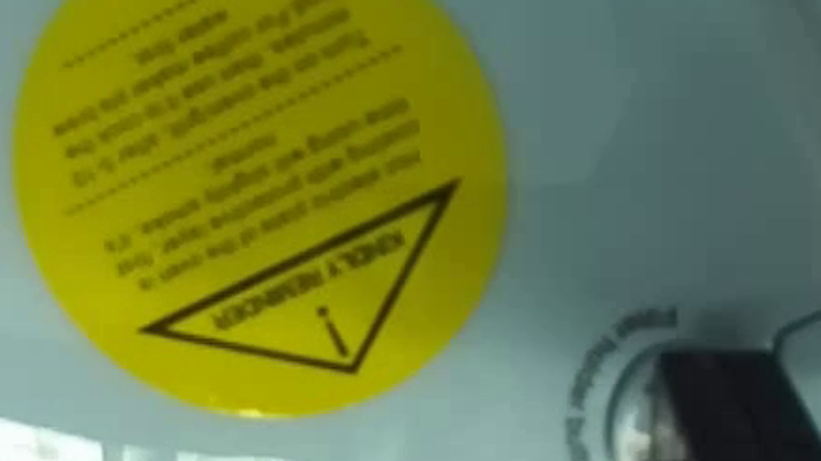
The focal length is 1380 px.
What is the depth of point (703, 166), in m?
0.173
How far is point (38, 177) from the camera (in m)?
0.186
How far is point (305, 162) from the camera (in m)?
0.180
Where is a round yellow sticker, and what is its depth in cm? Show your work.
Position in the image: (262, 166)
Edge pixels: (12, 167), (507, 167)
Apparent span = 507 − 12 = 495 px
Real span ≈ 6.7 cm
Distance = focal length × real span ÷ apparent span = 1380 × 6.7 ÷ 495 = 18.7 cm
